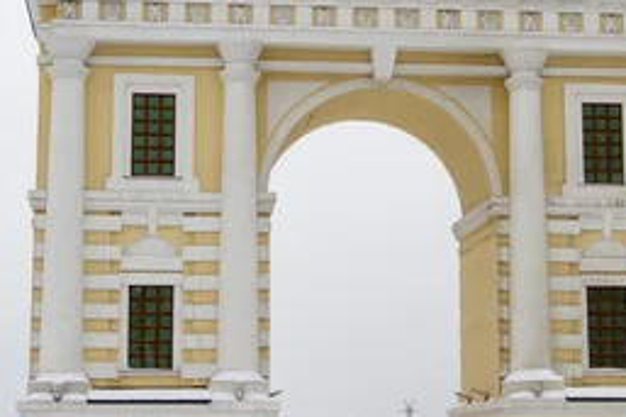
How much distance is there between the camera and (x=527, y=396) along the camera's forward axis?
38.5 metres

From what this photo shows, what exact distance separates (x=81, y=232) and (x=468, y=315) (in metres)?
11.8

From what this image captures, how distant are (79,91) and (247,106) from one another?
382 cm

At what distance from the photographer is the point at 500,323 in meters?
40.4

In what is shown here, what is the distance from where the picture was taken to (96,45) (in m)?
39.3

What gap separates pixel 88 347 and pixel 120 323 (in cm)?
88

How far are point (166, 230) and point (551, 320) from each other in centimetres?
909

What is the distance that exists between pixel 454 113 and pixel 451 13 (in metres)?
2.56

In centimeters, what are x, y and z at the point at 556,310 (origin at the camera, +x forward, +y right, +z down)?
(3975, 566, 238)

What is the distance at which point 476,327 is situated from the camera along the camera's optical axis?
44.5 m

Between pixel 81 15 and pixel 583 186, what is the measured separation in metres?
12.4

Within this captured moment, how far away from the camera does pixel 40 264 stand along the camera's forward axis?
129ft

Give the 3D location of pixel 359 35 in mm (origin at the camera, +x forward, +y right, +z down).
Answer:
(39515, 1071, -4008)

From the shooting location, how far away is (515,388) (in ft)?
128

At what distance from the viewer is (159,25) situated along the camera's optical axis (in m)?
39.1

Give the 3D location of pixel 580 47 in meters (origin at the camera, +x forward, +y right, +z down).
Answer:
(40.14, 6.34, -3.80)

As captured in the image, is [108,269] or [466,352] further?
[466,352]

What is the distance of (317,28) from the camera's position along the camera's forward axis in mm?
39511

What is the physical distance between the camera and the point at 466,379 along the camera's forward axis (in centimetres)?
4535
